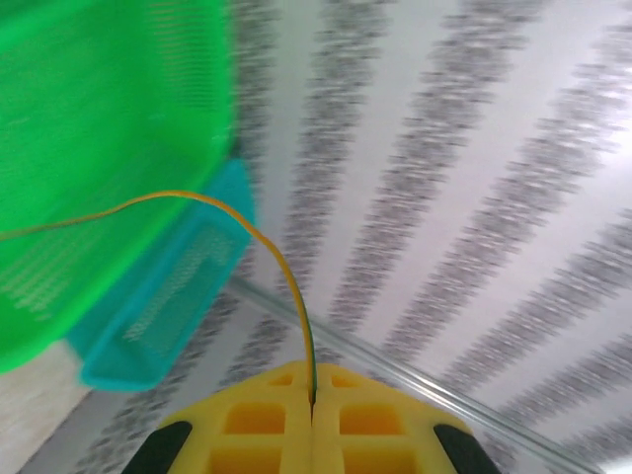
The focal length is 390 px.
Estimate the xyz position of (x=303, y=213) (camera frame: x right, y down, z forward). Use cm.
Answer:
(-1.0, -4.6, 68.4)

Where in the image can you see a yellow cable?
[246,224]

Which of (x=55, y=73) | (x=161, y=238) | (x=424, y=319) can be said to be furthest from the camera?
(x=424, y=319)

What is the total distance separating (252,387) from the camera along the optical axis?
78mm

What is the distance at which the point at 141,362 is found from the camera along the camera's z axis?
64.2cm

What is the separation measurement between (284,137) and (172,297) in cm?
35.7

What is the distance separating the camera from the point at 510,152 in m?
0.450

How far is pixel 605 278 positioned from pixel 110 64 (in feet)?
2.132

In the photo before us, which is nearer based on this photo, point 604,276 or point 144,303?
point 604,276

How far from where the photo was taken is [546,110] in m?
0.403

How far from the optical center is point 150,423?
0.725 m

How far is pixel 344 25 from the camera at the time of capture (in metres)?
0.437

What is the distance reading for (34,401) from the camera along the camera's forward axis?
55.0 cm

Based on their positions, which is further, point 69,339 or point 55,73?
point 69,339

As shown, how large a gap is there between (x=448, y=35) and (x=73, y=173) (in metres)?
0.428

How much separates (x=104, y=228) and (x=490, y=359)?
679mm

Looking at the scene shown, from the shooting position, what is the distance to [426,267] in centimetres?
63.7

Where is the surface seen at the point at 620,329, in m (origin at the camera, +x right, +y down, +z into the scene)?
(0.442, 0.126, 0.545)
